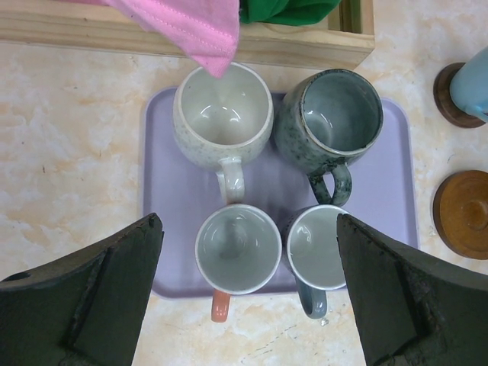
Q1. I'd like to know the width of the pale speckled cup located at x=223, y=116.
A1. 8.4cm

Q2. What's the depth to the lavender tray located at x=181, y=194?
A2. 31.6cm

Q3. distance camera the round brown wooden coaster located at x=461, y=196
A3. 36.2cm

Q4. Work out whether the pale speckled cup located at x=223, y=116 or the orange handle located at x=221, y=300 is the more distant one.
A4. The pale speckled cup

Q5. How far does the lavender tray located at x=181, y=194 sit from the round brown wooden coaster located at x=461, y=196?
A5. 33.6cm

